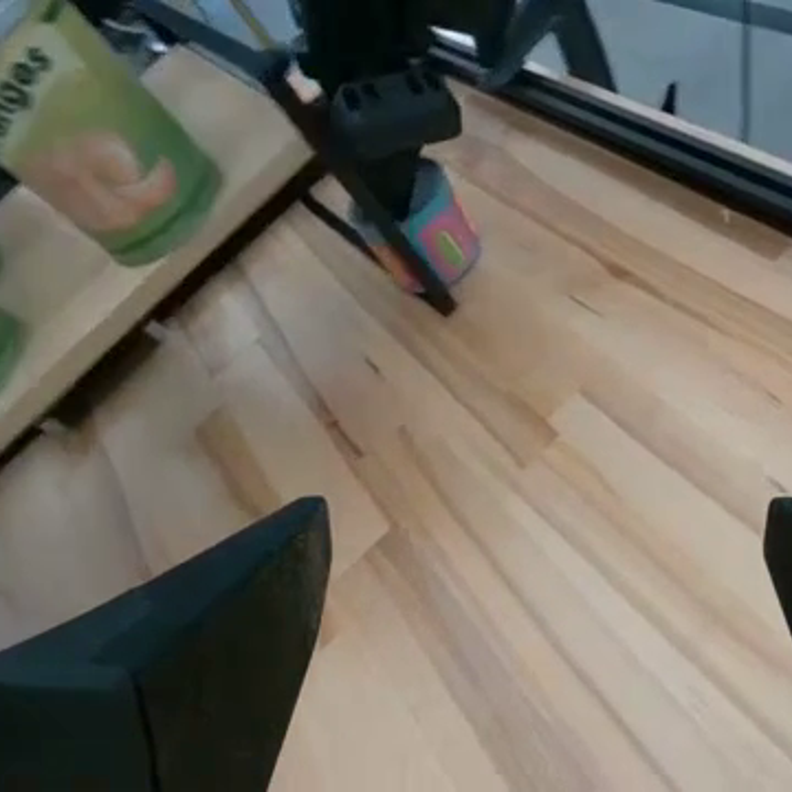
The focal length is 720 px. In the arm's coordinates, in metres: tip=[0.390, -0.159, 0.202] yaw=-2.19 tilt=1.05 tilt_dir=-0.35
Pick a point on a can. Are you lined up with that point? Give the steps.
Can: pixel (20, 78)
Going straight down, the gripper lands at: (756, 758)
Gap right in the image ≈ -0.179 m
Gap up in the image ≈ 0.194 m
Image right, in the arm's axes = (cos(yaw), sin(yaw)) = (cos(-2.19), sin(-2.19)) = (-0.580, -0.814)
Image up, in the arm's axes = (-sin(yaw), cos(yaw)) = (0.814, -0.580)
Move = gap right × image right + gap up × image up = -0.179 × (-0.580, -0.814) + 0.194 × (0.814, -0.580) = (0.262, 0.033) m
Target = tip + move = (0.390, -0.159) + (0.262, 0.033) = (0.652, -0.126) m
Distance to move = √(0.262² + 0.033²) = 0.264 m
Lined up (within 0.02 m)? 0.264 ≥ 0.02, so no
